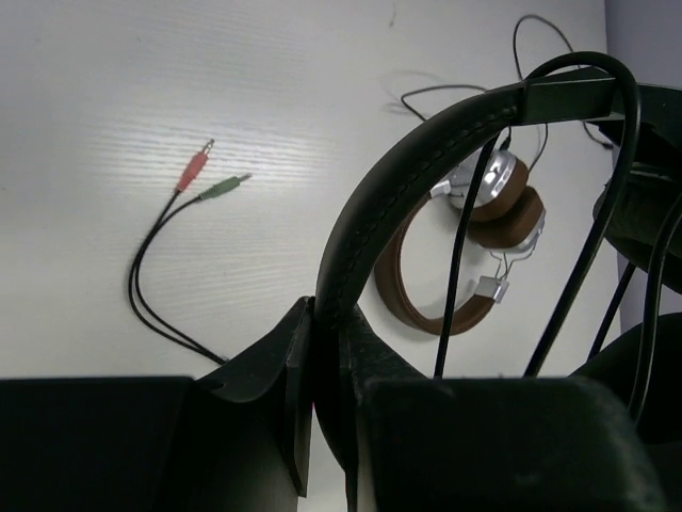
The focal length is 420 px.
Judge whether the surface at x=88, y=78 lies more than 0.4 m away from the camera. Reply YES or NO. NO
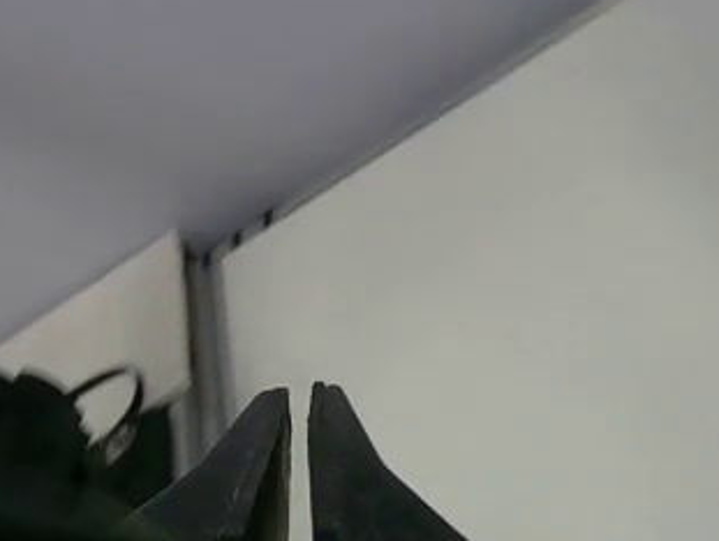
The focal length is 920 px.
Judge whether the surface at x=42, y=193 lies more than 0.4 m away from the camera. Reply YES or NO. YES
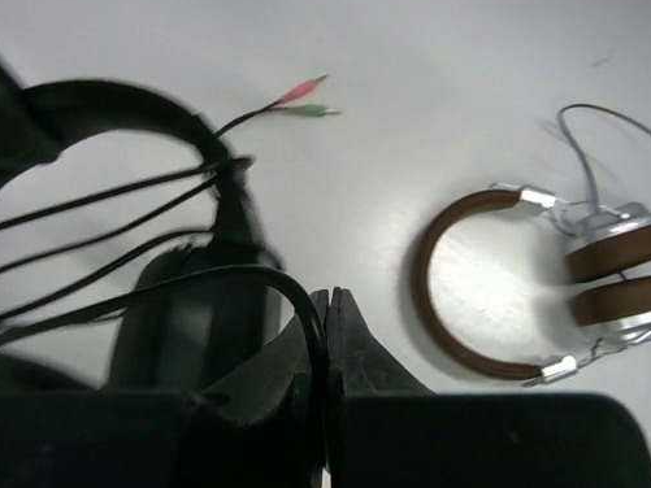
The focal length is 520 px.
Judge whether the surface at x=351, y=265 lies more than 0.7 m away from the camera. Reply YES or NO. NO
